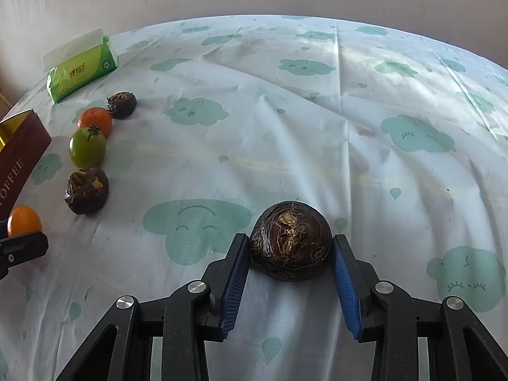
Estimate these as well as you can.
1. After a 180-degree roll of the camera about its lens axis, is the dark brown fruit at (291, 238) pictured to the right or left of the green tomato at (87, 147)?
Left.
2. Scrolling through this picture from its upper end, which of the green tomato at (87, 147) or the dark brown fruit at (291, 238) do you come across first?
The green tomato.
3. Would you be wrong to say the green tomato at (87, 147) is in neither the centre nor the left of the picture?
Yes.
4. If this image loads line by line from the bottom up, which of the green tomato at (87, 147) or the dark brown fruit at (291, 238) appears on screen first?
The dark brown fruit.
